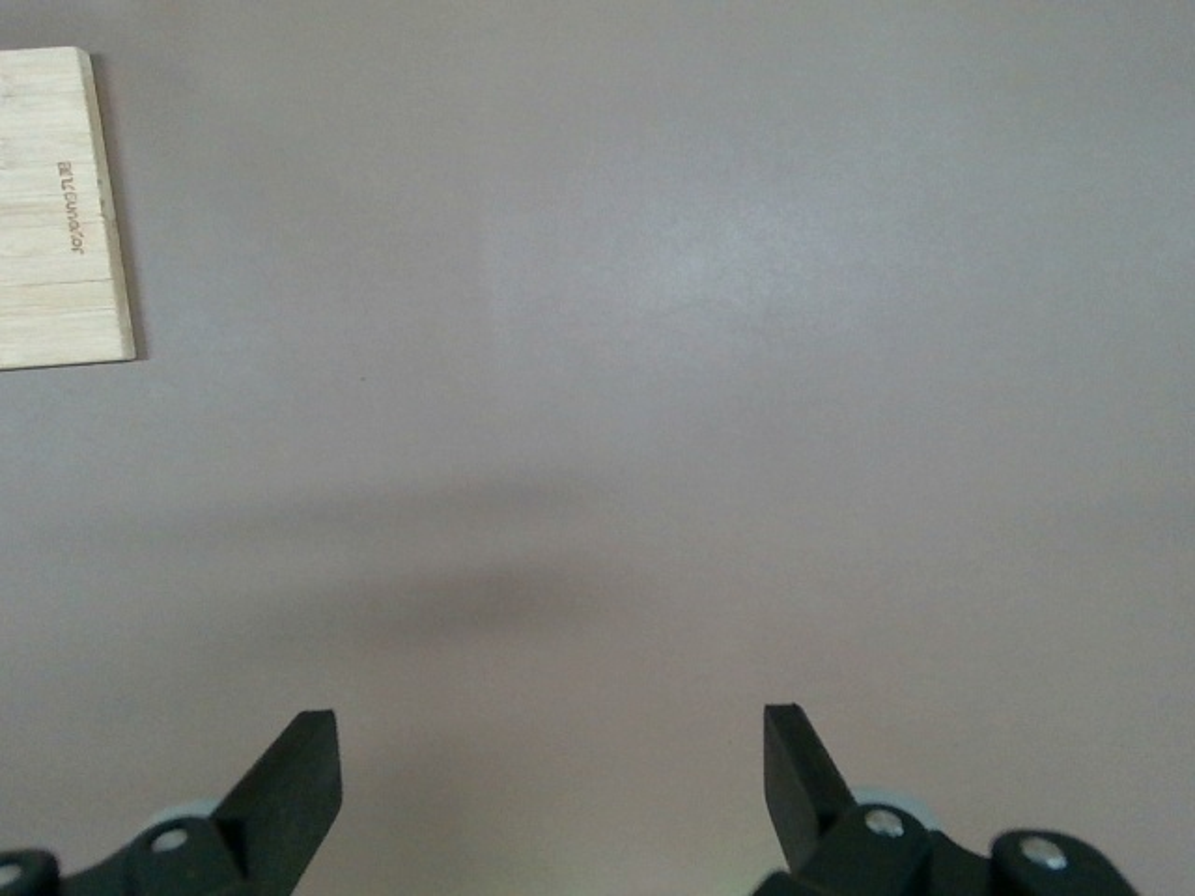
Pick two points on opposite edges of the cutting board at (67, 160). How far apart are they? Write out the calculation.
Physical size ~ 23.7 cm
Edges: (67, 49), (67, 363)
Size in the image = 363 - 49 = 314 px
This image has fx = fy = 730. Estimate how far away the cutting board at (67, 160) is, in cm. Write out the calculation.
Distance from the camera = focal length * physical size / size in the image = 730 * 23.7 / 314 = 55.1 cm
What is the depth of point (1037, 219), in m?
0.570
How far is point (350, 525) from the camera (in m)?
0.610
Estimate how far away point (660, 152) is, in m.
0.566
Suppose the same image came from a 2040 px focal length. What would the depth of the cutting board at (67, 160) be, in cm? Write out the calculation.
Distance from the camera = focal length * physical size / size in the image = 2040 * 23.7 / 314 = 154.0 cm
